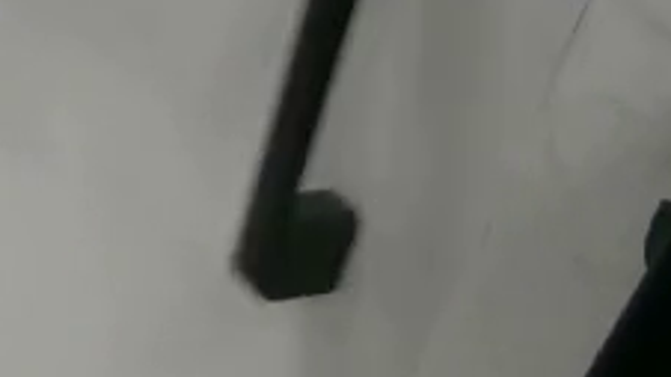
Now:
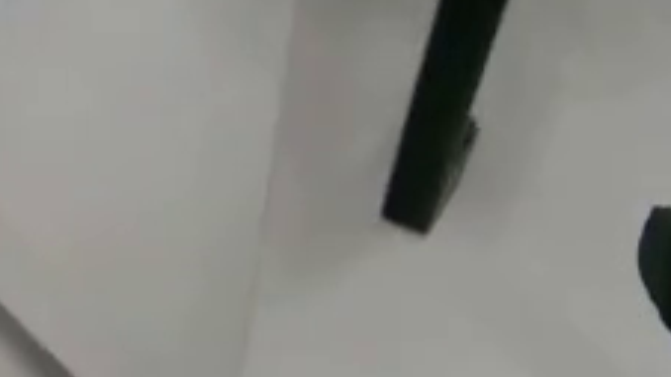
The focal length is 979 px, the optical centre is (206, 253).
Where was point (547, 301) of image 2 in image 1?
out of view
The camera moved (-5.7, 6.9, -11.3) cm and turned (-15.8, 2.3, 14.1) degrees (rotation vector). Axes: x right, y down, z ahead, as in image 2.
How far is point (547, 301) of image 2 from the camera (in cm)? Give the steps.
Same point in image 1: out of view, so can't triangulate
Estimated depth ≈ 34.7 cm
